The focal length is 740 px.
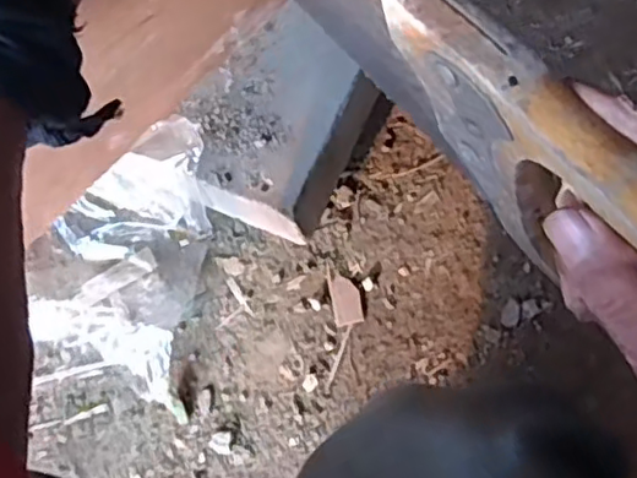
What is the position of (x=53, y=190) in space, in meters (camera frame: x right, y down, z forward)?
(-0.199, -0.038, 0.564)

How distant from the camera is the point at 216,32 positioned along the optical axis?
590 mm

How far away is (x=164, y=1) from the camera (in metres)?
0.52

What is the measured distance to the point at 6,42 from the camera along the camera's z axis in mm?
321

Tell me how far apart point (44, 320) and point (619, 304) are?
58.1cm

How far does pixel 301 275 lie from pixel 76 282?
21.8 cm

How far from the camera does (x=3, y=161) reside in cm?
31.4

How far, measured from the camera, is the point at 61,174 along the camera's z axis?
56.6cm

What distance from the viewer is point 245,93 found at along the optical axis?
62.0cm

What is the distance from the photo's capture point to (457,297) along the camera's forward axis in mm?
686

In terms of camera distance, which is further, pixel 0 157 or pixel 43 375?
pixel 43 375

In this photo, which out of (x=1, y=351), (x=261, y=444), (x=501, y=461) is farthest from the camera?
(x=261, y=444)

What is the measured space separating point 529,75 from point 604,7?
555 mm

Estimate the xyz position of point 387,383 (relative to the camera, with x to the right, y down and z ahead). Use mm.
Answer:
(62, 125, 681)

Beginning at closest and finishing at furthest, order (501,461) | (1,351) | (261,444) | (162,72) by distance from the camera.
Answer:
(501,461) < (1,351) < (162,72) < (261,444)

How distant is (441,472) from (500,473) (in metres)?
0.02

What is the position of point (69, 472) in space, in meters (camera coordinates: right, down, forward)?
(-0.222, 0.204, 0.709)

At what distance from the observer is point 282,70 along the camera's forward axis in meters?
0.62

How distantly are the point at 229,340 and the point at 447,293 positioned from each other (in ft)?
0.68

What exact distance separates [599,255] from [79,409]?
22.97 inches

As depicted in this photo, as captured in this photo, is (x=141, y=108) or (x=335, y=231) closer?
(x=141, y=108)

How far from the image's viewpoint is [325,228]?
713mm

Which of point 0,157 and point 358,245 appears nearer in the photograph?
point 0,157
